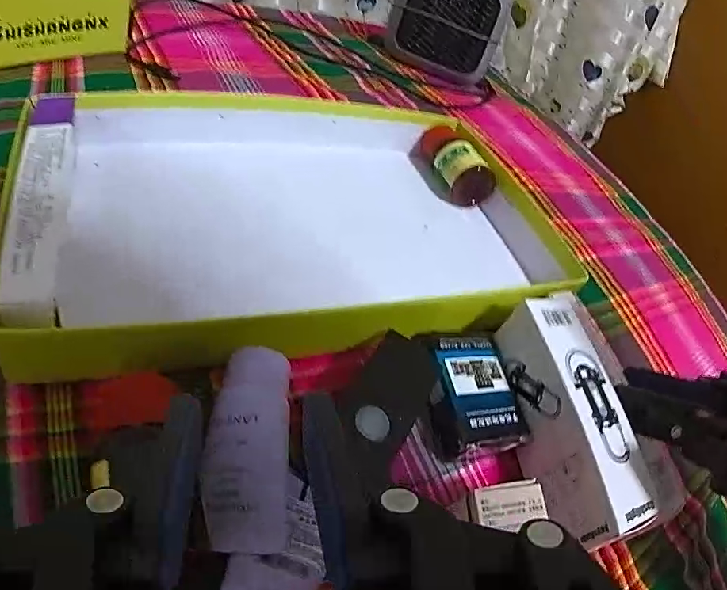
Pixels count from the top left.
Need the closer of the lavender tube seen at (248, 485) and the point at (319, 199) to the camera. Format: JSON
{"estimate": "lavender tube seen at (248, 485)"}
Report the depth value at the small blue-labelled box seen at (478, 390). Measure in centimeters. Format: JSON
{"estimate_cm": 19.5}
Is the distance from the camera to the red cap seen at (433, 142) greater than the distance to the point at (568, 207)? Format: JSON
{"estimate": false}
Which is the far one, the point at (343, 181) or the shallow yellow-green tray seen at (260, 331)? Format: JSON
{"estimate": "point at (343, 181)"}
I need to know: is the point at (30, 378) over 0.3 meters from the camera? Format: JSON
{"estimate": false}
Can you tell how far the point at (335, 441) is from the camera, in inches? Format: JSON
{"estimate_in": 4.0}
